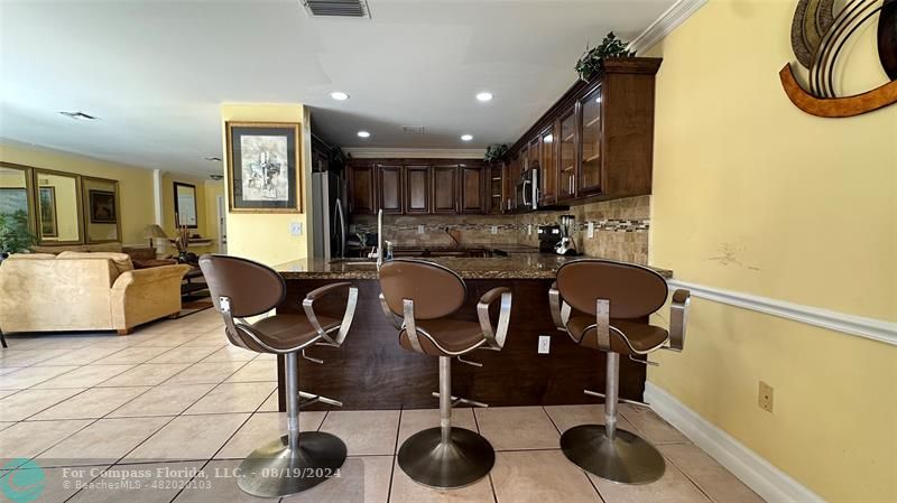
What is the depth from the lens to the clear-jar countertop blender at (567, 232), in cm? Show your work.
Opposite edges: (566, 214), (566, 256)
Real span parallel to the image plane ≈ 39.5 cm
Span in pixels = 256 - 214 = 42 px
Focal length ≈ 360 px
Distance from the camera = focal length · real span / span in pixels = 360 · 39.5 / 42 = 338.6 cm
